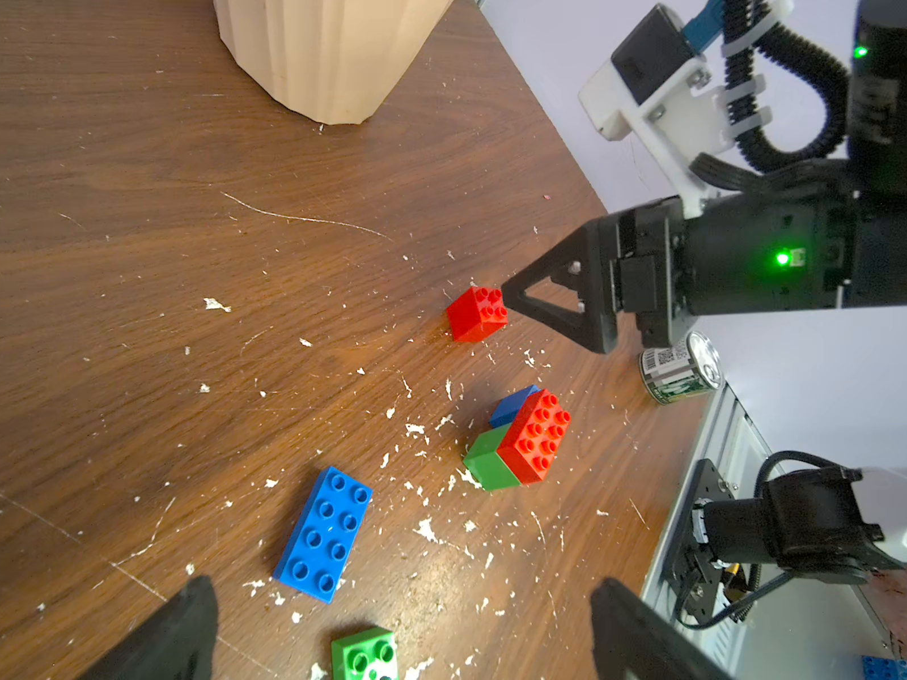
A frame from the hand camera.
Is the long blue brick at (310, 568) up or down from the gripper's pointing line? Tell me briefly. Move the gripper down.
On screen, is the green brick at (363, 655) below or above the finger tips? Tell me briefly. The green brick at (363, 655) appears below the finger tips in the shot.
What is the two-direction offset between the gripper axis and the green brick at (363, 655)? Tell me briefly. Move 2.0 cm to the left and 13.4 cm down.
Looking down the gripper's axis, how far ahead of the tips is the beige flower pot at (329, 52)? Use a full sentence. The along-axis distance from the fingertips to the beige flower pot works out to 28.8 cm.
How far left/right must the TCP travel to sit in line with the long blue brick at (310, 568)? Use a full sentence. Laterally, the long blue brick at (310, 568) lies away from the gripper tips by 4.8 cm to the left.
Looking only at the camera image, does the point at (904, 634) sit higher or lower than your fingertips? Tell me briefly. In the camera image, the point at (904, 634) appears lower than the fingertips.
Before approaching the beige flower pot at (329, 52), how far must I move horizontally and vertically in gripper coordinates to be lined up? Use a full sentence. The gripper should go 5.2 cm to the left and 15.2 cm up.
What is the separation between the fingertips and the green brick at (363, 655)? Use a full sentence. The green brick at (363, 655) is located 14.6 cm from the end effector's fingertips.
